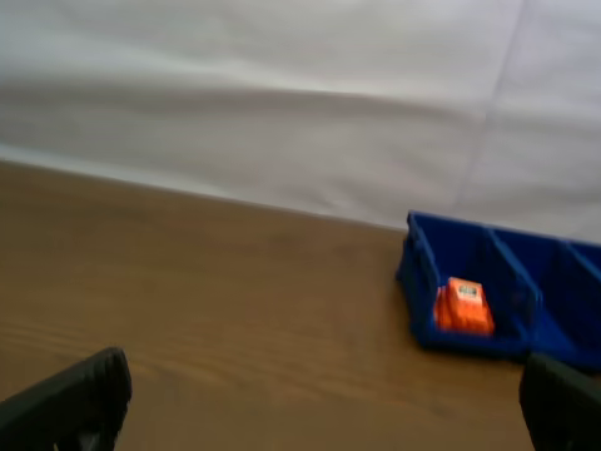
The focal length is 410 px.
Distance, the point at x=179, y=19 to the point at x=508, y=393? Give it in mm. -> 574
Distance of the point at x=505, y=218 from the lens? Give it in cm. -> 60.8
